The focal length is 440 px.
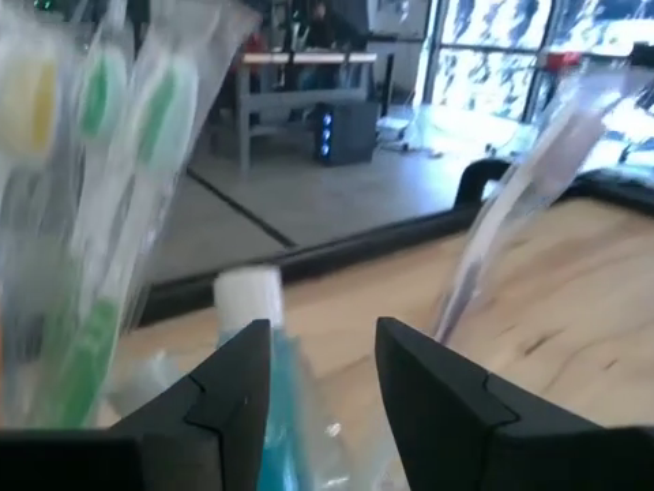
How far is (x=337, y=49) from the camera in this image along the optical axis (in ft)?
11.799

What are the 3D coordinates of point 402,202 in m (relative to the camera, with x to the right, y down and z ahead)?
(0.514, -0.296, 3.114)

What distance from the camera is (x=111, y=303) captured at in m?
0.116

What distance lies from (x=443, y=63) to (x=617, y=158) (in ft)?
6.919

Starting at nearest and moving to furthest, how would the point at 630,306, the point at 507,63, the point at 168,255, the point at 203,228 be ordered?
the point at 630,306 → the point at 168,255 → the point at 203,228 → the point at 507,63

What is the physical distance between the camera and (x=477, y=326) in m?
0.321

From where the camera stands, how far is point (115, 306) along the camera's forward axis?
0.116 meters

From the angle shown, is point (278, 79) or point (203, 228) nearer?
point (203, 228)

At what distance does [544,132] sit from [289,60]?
355.7cm

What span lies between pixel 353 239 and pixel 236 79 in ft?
10.958

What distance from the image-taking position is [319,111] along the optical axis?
367.9cm

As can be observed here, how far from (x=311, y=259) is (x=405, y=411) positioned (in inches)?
10.86

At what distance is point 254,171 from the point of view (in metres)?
3.585

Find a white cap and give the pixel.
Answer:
(248, 295)

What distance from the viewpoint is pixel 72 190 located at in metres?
0.123

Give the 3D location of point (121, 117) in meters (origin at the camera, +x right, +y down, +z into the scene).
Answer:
(-0.059, -0.036, 0.121)

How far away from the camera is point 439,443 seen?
7.5 cm

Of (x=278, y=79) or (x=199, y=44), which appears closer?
(x=199, y=44)
